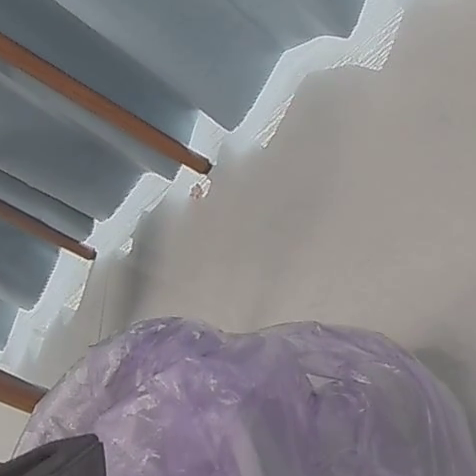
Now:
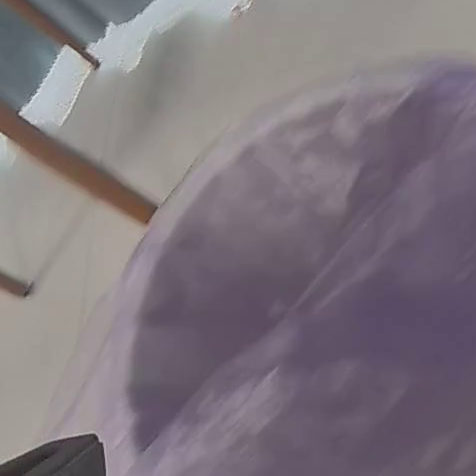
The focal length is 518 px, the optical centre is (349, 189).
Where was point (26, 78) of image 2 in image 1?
[33, 276]
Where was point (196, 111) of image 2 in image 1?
[168, 296]
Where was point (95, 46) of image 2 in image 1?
[88, 240]
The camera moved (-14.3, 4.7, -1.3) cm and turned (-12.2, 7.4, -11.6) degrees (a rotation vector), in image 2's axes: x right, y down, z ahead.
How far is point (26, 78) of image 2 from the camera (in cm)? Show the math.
In image 1: (33, 276)
Lens distortion: too large to triangulate
Depth by eye ≈ 84.8 cm
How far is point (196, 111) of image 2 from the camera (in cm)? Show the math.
In image 1: (168, 296)
Lens distortion: too large to triangulate
Depth by eye ≈ 66.4 cm
